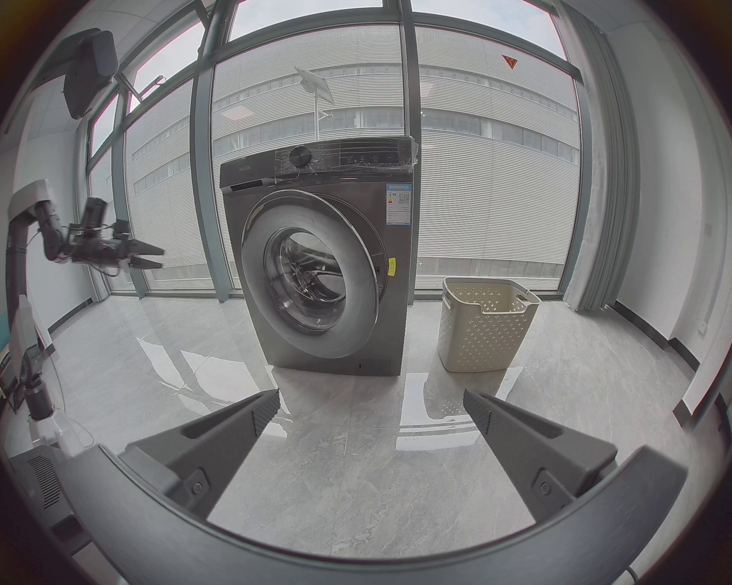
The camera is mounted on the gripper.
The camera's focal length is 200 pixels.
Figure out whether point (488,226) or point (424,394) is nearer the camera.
point (424,394)
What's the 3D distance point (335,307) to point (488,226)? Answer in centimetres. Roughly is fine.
120
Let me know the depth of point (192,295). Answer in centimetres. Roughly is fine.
152
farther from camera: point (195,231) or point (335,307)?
point (195,231)
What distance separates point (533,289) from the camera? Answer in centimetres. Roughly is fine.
140
